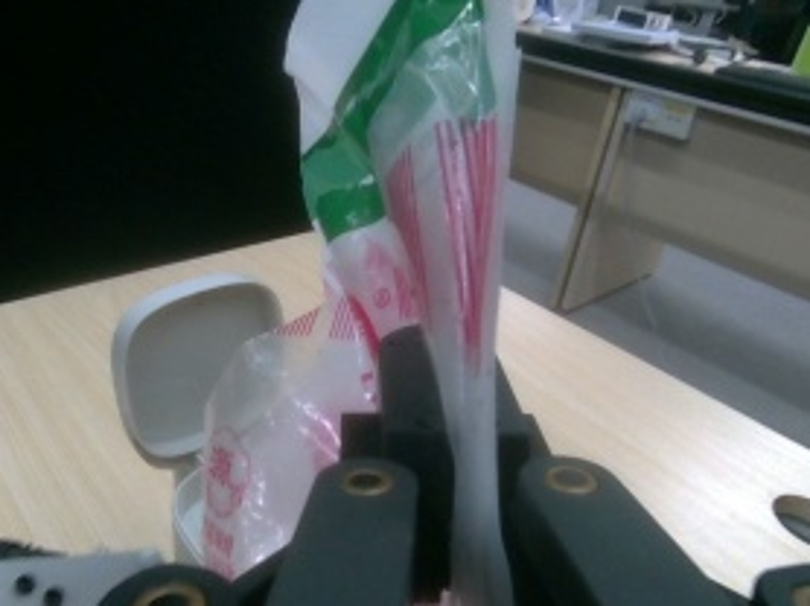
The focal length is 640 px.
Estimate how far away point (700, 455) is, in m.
0.470
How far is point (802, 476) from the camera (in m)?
0.465
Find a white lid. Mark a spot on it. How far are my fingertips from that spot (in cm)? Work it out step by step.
Where the fingertips would meet: at (419, 369), depth ≈ 11.2 cm
White lid: at (182, 330), depth ≈ 24.7 cm
Forward = object depth - fingertip depth = 24.7 - 11.2 = 13.5 cm
Right of the fingertips ≈ -8.2 cm
Down from the fingertips ≈ -0.7 cm
Total distance = √(forward² + right² + down²) = √(13.5² + (-8.2)² + (-0.7)²) = 15.8 cm
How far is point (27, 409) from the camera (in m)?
0.437
